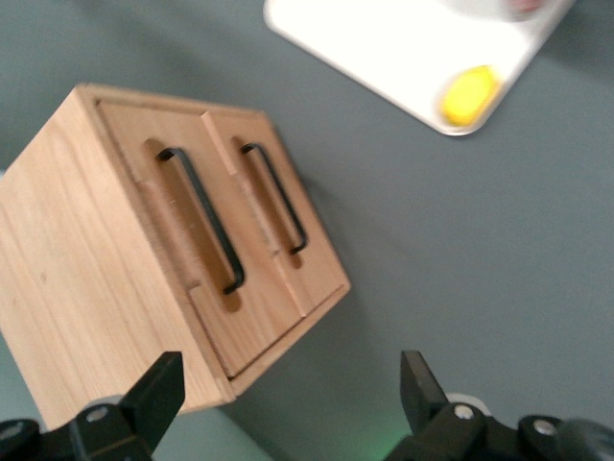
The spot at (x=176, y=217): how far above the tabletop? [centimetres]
Roughly 29.1 cm.

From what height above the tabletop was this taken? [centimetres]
Roughly 56.3 cm.

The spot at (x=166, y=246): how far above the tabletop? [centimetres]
Roughly 31.8 cm.

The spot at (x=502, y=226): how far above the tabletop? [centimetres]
Roughly 0.0 cm.

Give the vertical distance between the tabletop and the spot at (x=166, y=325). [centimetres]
Roughly 33.7 cm.

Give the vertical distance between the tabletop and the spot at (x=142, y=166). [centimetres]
Roughly 30.3 cm.

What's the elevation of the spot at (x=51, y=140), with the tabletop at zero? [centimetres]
Roughly 33.6 cm.

